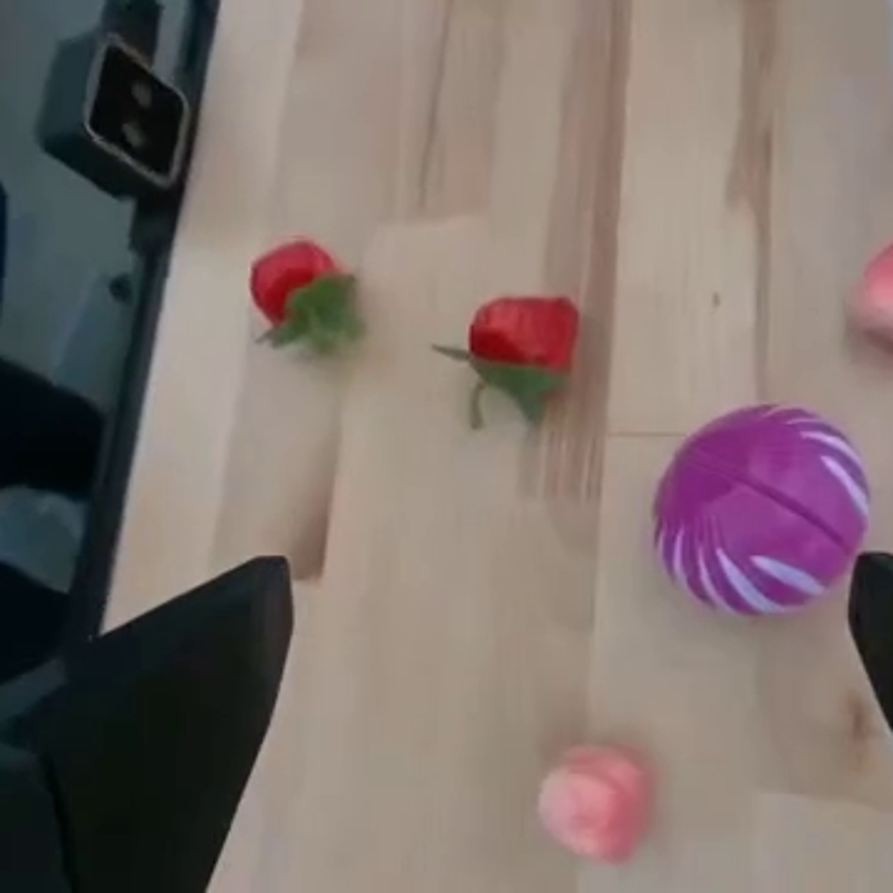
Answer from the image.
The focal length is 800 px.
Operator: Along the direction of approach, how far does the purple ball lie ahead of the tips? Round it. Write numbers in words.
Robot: seven centimetres
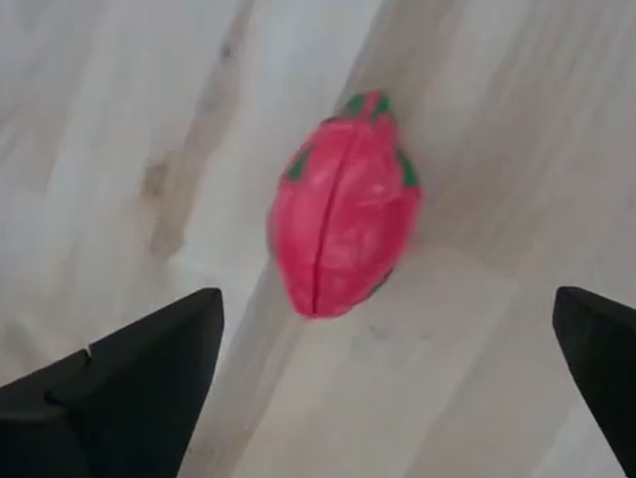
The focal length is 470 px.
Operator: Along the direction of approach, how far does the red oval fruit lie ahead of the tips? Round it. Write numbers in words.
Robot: three centimetres
